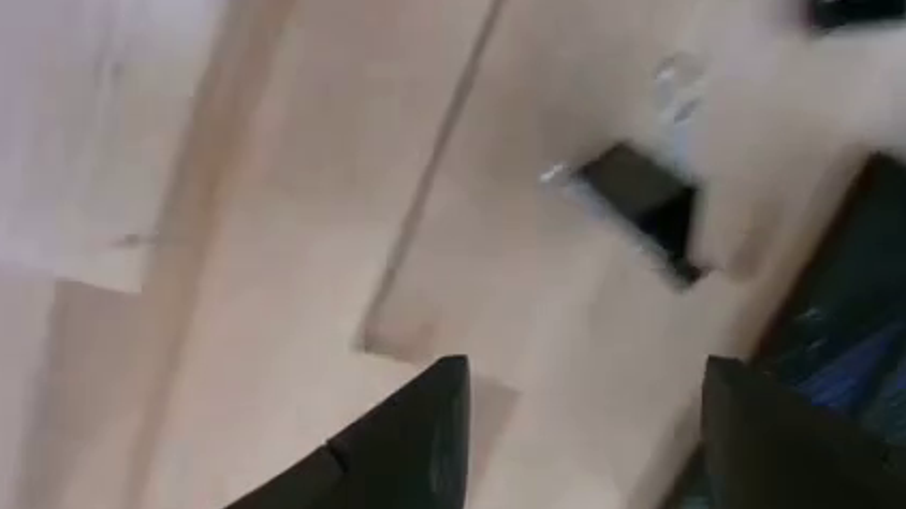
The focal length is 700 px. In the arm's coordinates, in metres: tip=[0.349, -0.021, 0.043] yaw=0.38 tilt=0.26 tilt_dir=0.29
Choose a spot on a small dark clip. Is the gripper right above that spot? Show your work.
Small dark clip: pixel (643, 211)
Where the gripper would land: (522, 273)
Offset right in the image ≈ 0.015 m
Offset up in the image ≈ 0.021 m
Image right, in the arm's axes = (cos(yaw), sin(yaw)) = (cos(0.38), sin(0.38)) = (0.929, 0.371)
Image up, in the arm's axes = (-sin(yaw), cos(yaw)) = (-0.371, 0.929)
Move = offset right × image right + offset up × image up = 0.015 × (0.929, 0.371) + 0.021 × (-0.371, 0.929) = (0.006, 0.025) m
New position = tip + move = (0.349, -0.021) + (0.006, 0.025) = (0.355, 0.004) m
Distance to move = √(0.006² + 0.025²) = 0.026 m
Lined up (within 0.02 m)? 0.026 ≥ 0.02, so no
